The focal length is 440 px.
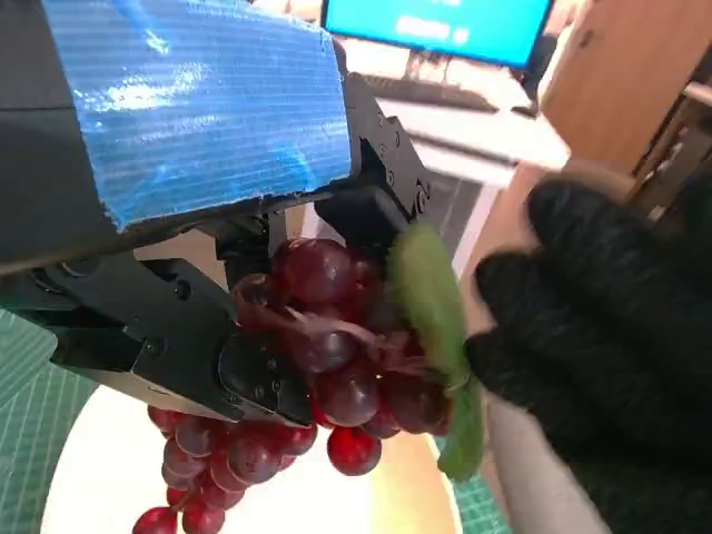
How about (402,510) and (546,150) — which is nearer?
(402,510)

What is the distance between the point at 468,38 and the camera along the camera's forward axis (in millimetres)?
1127

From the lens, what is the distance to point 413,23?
1112mm

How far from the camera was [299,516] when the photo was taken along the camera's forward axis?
0.986ft

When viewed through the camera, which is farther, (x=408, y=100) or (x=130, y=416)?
(x=408, y=100)

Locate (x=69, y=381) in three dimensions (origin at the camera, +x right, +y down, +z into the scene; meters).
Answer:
(-0.233, 0.091, 0.354)

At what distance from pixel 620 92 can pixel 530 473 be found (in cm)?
295.1

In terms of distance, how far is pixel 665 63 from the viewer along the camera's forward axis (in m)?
2.541

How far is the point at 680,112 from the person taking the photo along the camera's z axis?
7.864 feet

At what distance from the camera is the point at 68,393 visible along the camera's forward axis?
0.345 m

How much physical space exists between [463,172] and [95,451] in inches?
44.45

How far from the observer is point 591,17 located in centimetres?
279.0

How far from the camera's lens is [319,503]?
311 mm

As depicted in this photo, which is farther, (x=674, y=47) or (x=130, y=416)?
(x=674, y=47)

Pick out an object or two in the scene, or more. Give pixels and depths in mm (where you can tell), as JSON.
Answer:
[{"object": "green leaf", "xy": [428, 323]}, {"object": "white plate", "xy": [101, 480], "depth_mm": 259}, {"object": "red grapes", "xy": [324, 368]}]

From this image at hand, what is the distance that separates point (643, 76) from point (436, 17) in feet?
7.412

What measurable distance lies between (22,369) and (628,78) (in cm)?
333.6

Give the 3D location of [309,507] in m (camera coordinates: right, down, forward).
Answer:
(-0.032, 0.169, 0.307)
